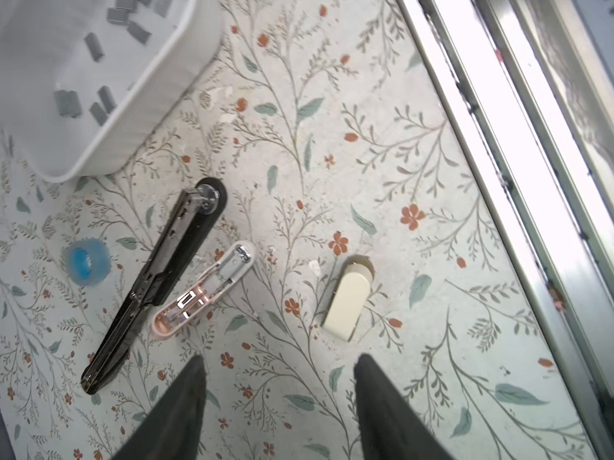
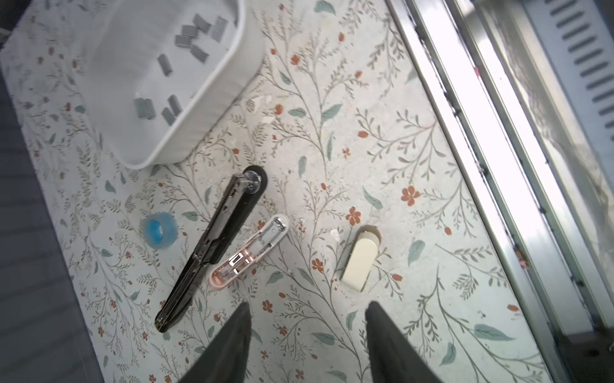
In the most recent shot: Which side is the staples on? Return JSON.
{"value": "left"}
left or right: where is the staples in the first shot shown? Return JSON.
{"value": "left"}
